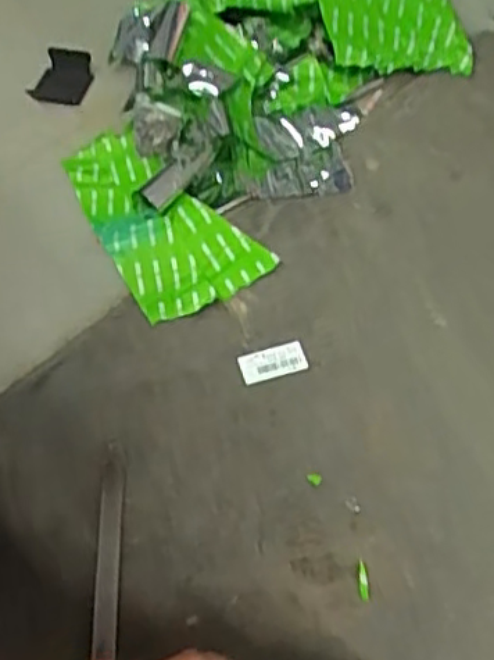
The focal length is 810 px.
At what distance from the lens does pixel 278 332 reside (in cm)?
77.1

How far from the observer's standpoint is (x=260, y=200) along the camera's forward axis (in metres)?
0.873

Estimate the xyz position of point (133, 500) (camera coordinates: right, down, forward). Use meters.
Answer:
(-0.096, 0.146, 0.678)

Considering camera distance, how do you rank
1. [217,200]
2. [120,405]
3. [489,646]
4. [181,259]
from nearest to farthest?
1. [489,646]
2. [120,405]
3. [181,259]
4. [217,200]

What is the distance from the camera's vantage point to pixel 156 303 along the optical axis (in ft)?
2.595

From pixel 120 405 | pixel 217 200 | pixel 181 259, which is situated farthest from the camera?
pixel 217 200

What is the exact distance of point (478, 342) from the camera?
0.763 meters

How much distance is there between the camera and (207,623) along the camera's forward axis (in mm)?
616

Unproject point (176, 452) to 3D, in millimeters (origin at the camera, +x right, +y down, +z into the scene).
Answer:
(-61, 107, 702)

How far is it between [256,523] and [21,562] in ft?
0.661

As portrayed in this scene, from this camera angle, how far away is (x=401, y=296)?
0.796 meters

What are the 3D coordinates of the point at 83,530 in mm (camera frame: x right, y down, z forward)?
(-138, 169, 669)

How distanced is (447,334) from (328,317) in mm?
113

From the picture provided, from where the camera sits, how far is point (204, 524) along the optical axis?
66.5 cm

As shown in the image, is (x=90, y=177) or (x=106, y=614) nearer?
(x=106, y=614)

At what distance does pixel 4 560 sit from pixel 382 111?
646 mm

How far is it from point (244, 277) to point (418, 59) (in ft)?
1.239

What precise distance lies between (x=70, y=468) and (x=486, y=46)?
28.95 inches

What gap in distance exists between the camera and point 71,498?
0.678 meters

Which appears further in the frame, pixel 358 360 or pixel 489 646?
pixel 358 360

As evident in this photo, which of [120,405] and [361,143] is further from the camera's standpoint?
[361,143]

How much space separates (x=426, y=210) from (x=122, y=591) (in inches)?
19.43

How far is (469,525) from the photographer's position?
0.658 metres
